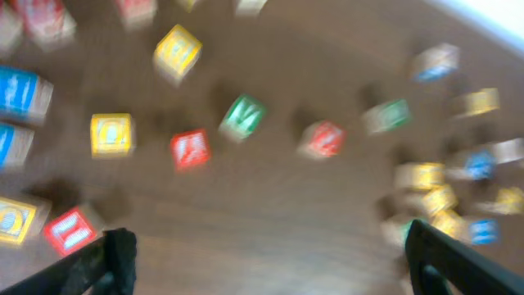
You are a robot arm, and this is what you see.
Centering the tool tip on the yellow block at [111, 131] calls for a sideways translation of thirteen centimetres left.
